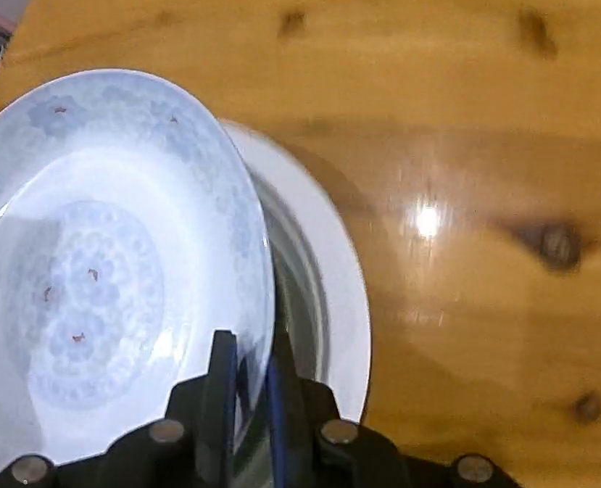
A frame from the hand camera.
How much depth separates the spot at pixel <74, 478> from the spot at pixel <539, 291>? Tell me briefly. -> Roughly 0.10 m.
closest to cam between the spot at pixel <428, 88> and the white plate near <333, 280>? Tell me briefly. -> I'd say the white plate near <333, 280>.
What distance is the spot at pixel <119, 290> from the camera at? Tell me briefly. -> The spot at pixel <119, 290> sits about 0.15 m away.
Depth to the blue plate near <87, 266>, please. Tell me briefly. -> 0.16 m or so.
Has the spot at pixel <477, 339> got more than 0.26 m of space between it and the camera? -> Nope
